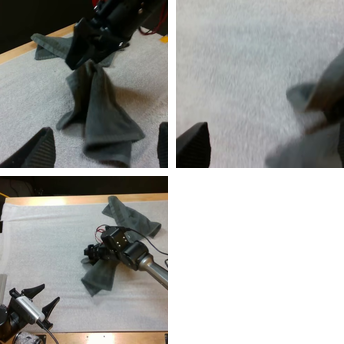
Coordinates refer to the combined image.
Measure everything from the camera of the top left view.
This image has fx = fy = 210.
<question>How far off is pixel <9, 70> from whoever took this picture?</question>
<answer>I'd say 66.1 centimetres.</answer>
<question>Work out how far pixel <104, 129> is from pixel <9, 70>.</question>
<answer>Around 36.3 centimetres.</answer>
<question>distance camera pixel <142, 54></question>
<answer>Roughly 68.0 centimetres.</answer>
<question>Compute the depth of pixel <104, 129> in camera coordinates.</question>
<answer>It's roughly 46.2 centimetres from the lens.</answer>
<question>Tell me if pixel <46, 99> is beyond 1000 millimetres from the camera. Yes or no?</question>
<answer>No</answer>
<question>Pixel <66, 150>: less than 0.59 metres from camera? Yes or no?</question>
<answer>Yes</answer>
